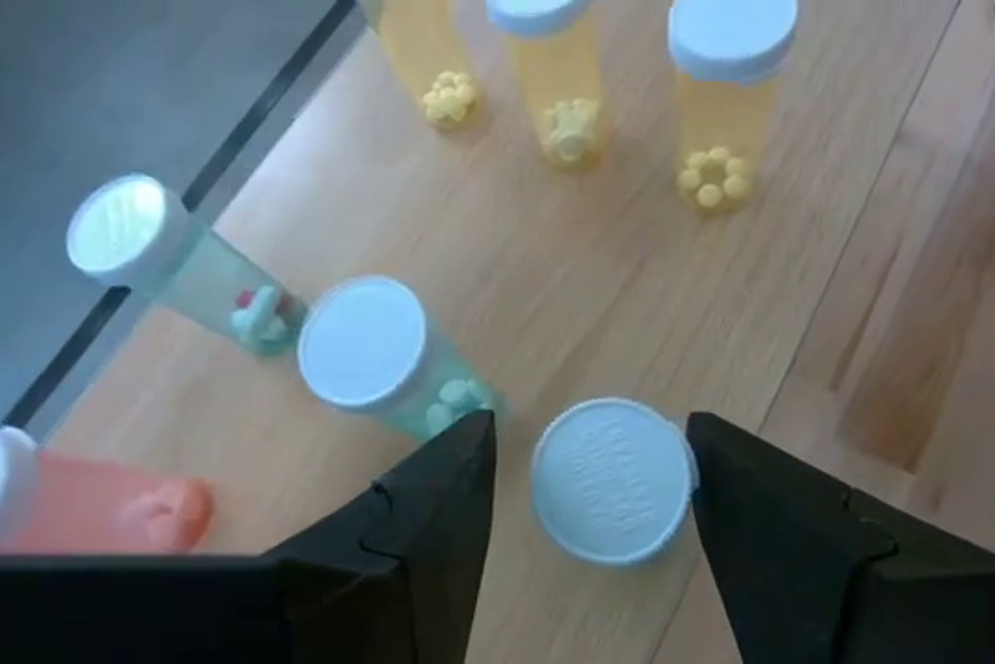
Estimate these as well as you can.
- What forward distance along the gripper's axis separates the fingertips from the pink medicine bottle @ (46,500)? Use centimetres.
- 0.9 cm
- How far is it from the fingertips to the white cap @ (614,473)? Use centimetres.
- 1.5 cm
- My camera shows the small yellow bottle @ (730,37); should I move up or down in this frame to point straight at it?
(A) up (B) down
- A
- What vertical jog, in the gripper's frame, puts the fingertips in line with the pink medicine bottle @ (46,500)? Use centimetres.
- down by 2.0 cm
